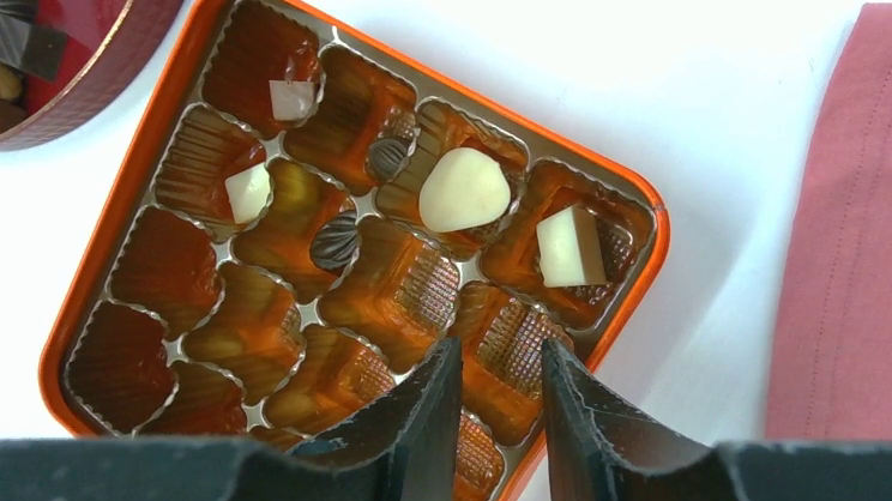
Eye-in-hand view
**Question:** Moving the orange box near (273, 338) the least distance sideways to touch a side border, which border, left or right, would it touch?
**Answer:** left

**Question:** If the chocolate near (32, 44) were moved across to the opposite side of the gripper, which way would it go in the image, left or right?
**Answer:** right

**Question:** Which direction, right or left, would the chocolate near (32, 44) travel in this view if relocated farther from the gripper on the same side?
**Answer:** left

